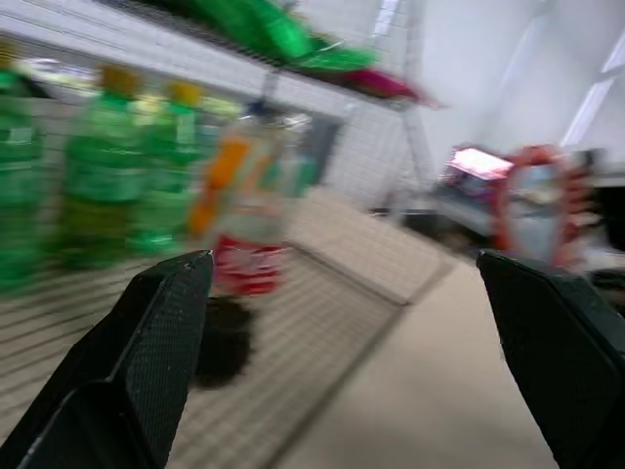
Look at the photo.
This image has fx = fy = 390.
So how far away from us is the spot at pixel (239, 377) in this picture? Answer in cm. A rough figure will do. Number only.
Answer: 28
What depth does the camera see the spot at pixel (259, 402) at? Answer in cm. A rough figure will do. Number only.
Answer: 26
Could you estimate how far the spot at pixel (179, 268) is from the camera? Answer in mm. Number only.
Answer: 79
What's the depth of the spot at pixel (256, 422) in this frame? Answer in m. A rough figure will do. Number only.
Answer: 0.24
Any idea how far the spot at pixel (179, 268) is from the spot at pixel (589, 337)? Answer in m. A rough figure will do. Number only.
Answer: 0.08
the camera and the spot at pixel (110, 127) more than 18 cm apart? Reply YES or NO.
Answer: YES
